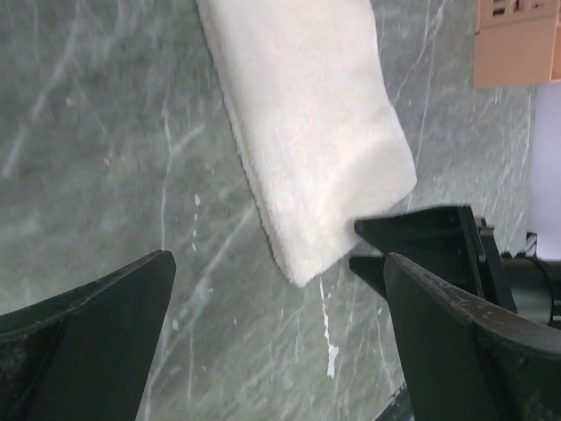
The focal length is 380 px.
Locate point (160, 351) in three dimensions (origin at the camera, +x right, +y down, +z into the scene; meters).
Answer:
(-0.077, 0.090, 0.247)

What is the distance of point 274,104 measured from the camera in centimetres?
25.3

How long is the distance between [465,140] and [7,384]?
0.537 meters

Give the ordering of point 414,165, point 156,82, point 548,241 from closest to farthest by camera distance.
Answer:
point 156,82 < point 414,165 < point 548,241

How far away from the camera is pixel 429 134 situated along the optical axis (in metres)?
0.435

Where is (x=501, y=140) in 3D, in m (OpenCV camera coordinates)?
(0.350, -0.111, 0.591)

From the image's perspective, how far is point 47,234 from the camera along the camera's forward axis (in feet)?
0.639

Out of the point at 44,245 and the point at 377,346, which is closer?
the point at 44,245

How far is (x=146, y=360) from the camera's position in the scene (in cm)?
12.4

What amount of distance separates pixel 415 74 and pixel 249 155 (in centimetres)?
24.0

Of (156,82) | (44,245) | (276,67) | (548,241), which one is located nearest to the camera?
(44,245)

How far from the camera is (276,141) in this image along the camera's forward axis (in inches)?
10.22

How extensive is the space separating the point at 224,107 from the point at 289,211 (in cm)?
8.4

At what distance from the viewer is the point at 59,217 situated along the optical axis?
0.197 m

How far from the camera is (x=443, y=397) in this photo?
0.296ft

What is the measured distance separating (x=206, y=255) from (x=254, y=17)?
0.501 feet

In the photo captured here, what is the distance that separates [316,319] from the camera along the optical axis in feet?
1.139

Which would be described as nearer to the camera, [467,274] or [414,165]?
[467,274]

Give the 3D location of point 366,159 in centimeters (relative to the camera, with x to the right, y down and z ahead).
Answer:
(7.6, -4.4, 33.3)

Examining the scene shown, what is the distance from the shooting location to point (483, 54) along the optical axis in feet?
1.549

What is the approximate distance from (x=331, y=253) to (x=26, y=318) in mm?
249

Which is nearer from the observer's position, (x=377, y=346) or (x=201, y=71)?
(x=201, y=71)

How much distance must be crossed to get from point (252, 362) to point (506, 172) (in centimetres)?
54.6
